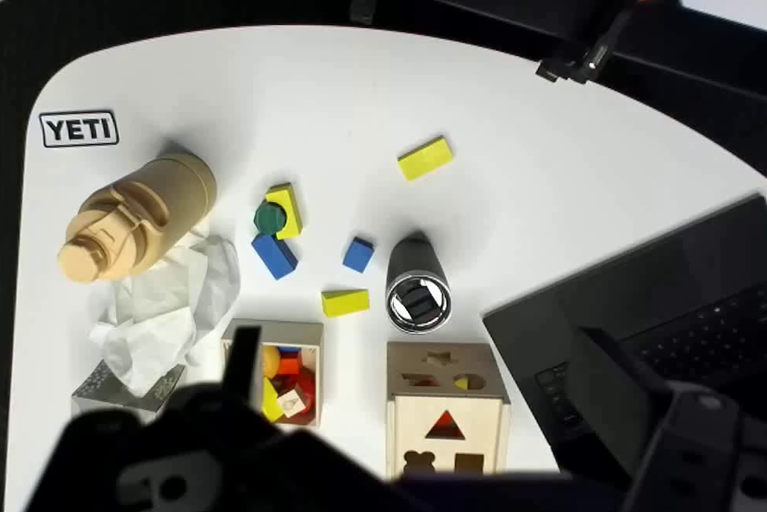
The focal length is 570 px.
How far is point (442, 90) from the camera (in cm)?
65.1
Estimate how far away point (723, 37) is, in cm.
59.4
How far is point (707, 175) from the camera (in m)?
0.648
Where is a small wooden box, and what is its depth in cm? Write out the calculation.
Location: (446, 392)
Opposite edges: (387, 410), (509, 410)
Span in pixels = 509 − 387 = 122 px
Actual span ≈ 13.8 cm
Depth = focal length × actual span ÷ span in pixels = 570 × 13.8 ÷ 122 = 64.5 cm
